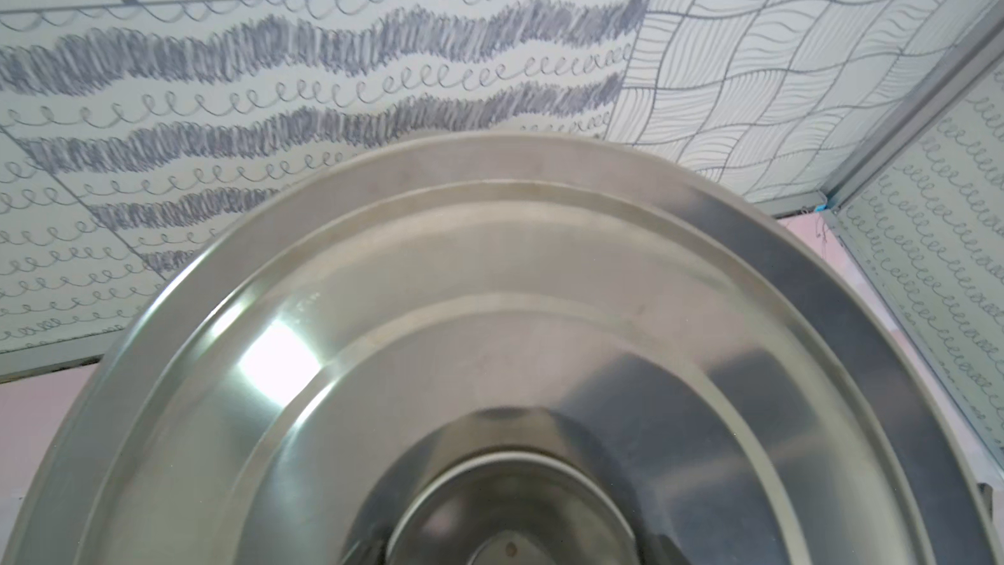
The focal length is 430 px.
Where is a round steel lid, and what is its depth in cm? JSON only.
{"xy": [666, 336], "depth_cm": 13.2}
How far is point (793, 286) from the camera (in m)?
0.13
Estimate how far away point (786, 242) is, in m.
0.13
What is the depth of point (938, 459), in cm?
11.7
